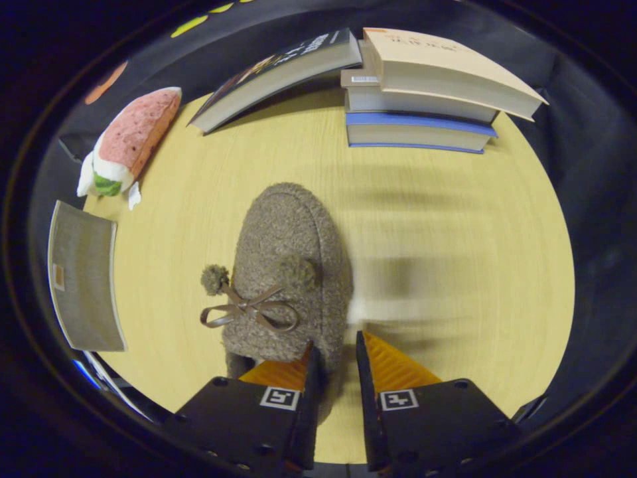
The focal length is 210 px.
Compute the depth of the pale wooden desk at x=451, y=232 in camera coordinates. Roughly 157 mm
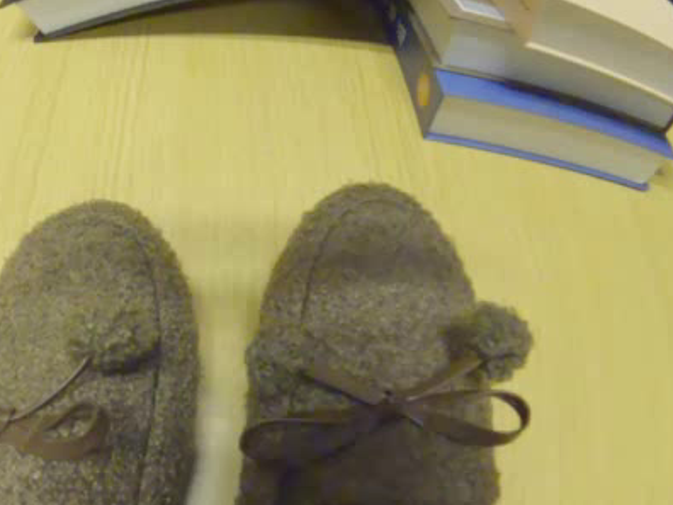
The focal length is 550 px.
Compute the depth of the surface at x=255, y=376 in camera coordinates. Roughly 155 mm
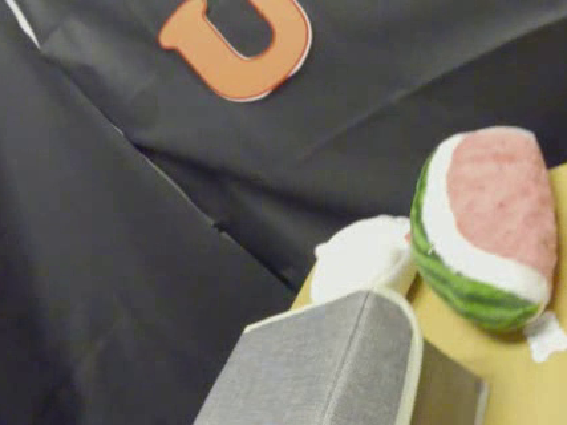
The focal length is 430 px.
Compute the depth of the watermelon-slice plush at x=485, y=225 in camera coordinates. Roughly 349 mm
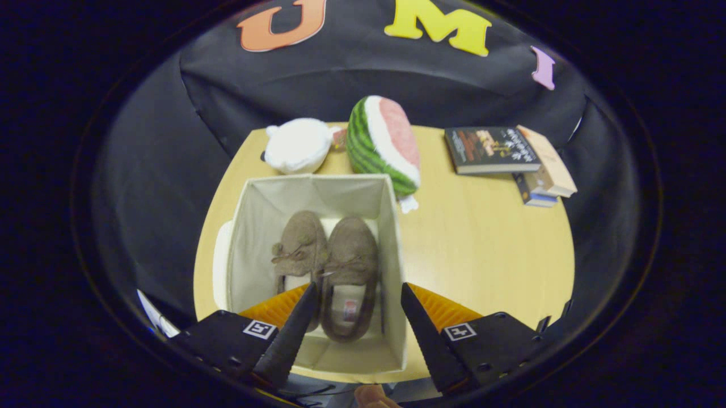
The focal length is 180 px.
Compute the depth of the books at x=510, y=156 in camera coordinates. Roughly 358 mm
